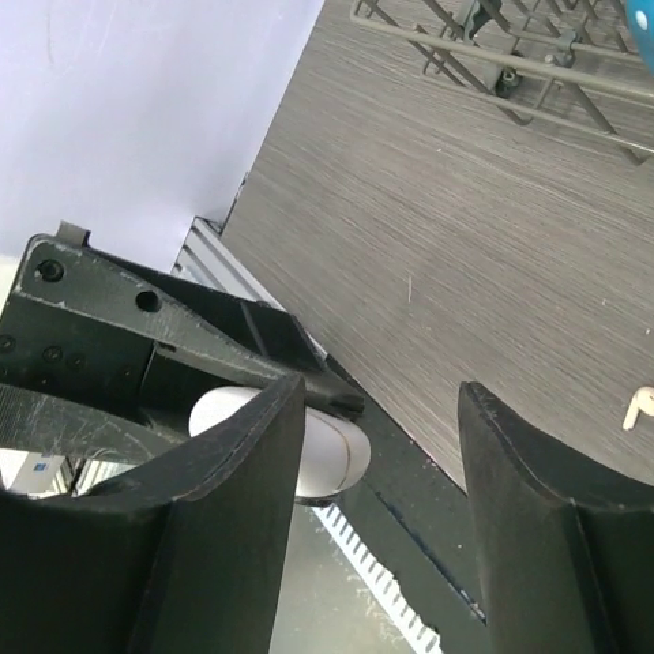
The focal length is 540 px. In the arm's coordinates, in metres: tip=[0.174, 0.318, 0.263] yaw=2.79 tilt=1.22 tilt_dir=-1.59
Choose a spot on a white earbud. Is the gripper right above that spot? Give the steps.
White earbud: at (649, 402)
Where the gripper would land: (645, 422)
Gap right in the picture ≈ 0.007 m
Gap up in the picture ≈ 0.011 m
Picture right, in the arm's axes = (cos(yaw), sin(yaw)) = (cos(2.79), sin(2.79)) = (-0.939, 0.344)
Picture up, in the arm's axes = (-sin(yaw), cos(yaw)) = (-0.344, -0.939)
Move = gap right × picture right + gap up × picture up = 0.007 × (-0.939, 0.344) + 0.011 × (-0.344, -0.939) = (-0.010, -0.008) m
Target = tip + move = (0.174, 0.318) + (-0.010, -0.008) = (0.164, 0.310) m
Length of the move = √((-0.010)² + (-0.008)²) = 0.013 m
Lined up (within 0.02 m)? 0.013 < 0.02, so yes
